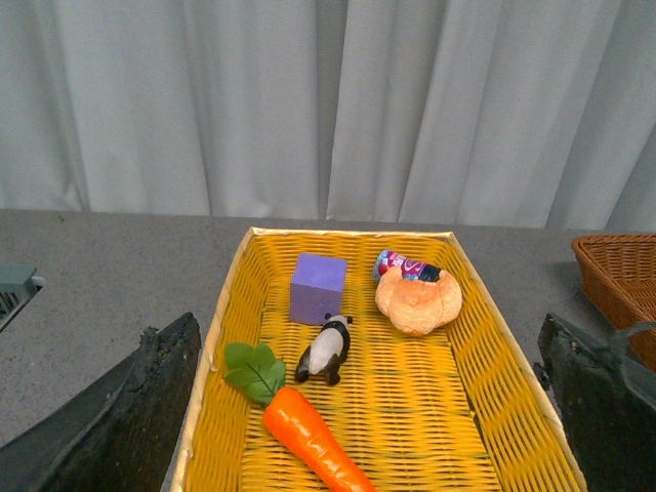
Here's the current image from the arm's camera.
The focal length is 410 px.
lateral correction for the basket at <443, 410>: right
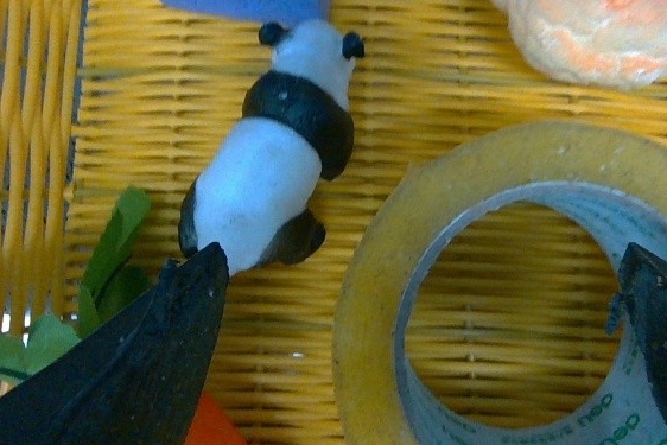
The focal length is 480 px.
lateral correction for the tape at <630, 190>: right
